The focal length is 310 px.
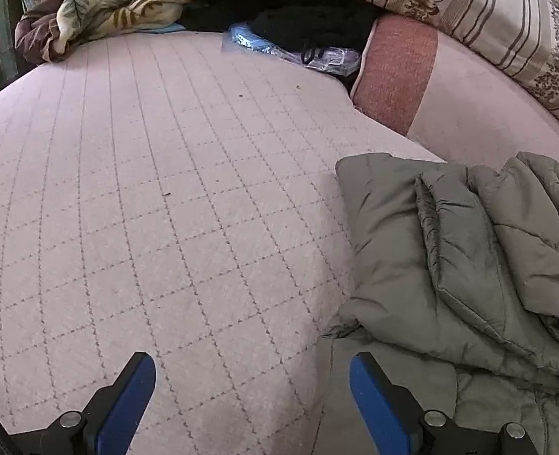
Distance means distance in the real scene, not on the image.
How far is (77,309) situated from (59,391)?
2.17 inches

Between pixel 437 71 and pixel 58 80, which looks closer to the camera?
pixel 58 80

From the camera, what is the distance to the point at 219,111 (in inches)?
13.46

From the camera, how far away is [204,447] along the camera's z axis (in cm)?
13.0

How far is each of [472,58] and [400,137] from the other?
0.785ft

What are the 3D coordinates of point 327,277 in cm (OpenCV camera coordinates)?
(3.7, 3.8, 23.1)

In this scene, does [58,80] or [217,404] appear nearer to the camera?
[217,404]

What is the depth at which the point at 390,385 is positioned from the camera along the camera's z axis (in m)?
0.09

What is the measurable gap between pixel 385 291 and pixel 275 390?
0.300ft

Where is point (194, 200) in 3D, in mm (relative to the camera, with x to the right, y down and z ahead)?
(-68, -23, 243)

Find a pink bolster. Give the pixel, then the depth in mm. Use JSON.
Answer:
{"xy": [454, 92], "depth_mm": 430}

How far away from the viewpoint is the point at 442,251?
0.624 feet

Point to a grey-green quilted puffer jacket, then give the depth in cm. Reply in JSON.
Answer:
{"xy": [478, 270], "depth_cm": 18.2}

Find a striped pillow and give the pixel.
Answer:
(503,27)

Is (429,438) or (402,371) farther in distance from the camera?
(402,371)

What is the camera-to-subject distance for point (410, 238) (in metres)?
0.21

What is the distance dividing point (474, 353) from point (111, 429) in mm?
217

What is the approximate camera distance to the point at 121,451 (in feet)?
0.20

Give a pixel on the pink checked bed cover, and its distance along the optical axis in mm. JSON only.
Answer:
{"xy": [136, 201], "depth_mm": 228}

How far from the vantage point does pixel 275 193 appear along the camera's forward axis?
274 millimetres

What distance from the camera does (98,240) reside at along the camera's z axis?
0.20 m
